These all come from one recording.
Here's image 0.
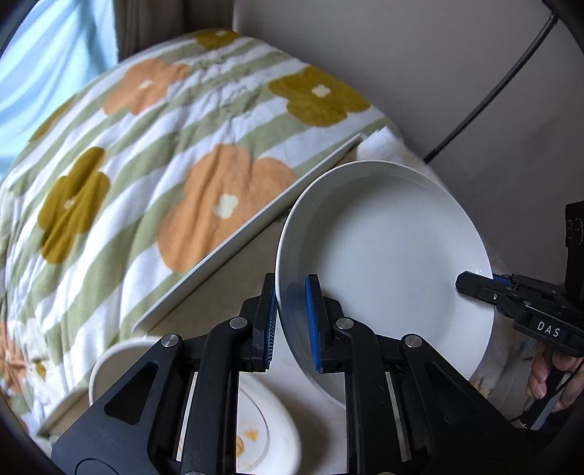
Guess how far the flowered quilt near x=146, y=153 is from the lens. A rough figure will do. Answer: 393 millimetres
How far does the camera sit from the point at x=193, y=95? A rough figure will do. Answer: 487 millimetres
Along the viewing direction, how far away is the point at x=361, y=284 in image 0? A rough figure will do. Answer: 144 millimetres
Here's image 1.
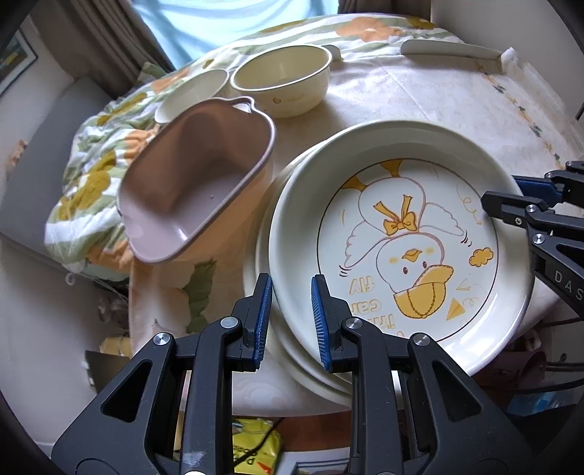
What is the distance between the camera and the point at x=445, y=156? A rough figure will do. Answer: 135 millimetres
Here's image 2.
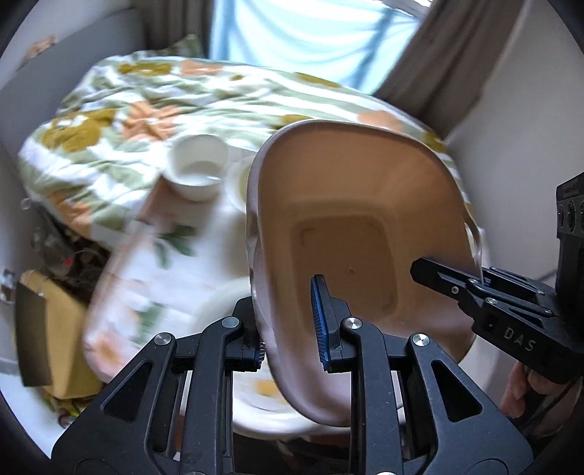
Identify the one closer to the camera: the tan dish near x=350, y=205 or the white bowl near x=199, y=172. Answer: the tan dish
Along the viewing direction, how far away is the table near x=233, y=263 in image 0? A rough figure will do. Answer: 178 millimetres
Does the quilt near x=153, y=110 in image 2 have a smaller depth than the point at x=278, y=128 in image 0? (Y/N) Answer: N
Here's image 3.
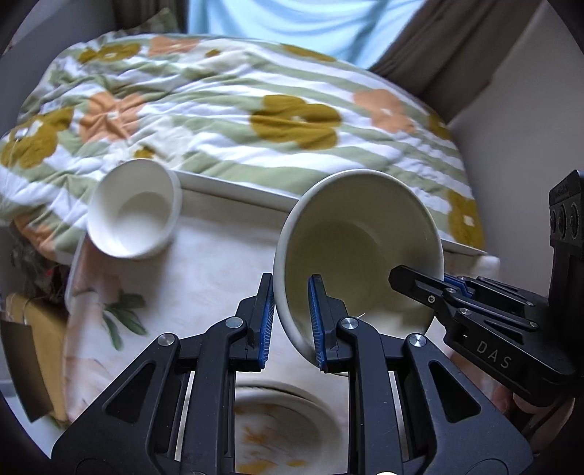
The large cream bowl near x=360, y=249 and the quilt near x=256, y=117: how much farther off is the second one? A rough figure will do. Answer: 427 millimetres
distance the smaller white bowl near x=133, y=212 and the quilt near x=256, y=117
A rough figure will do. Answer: 459 millimetres
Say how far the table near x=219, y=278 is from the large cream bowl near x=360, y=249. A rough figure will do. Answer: 156 millimetres
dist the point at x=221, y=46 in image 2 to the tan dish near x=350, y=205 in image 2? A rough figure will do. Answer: 1591 millimetres
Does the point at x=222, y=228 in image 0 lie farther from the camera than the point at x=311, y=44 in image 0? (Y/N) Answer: N
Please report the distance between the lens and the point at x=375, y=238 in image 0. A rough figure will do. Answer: 156 millimetres
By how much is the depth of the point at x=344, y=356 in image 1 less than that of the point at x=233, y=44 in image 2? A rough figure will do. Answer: 1019 millimetres
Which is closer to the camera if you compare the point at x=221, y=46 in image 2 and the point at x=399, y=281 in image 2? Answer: the point at x=399, y=281 in image 2
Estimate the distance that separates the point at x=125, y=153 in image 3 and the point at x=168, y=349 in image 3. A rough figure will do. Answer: 612 millimetres
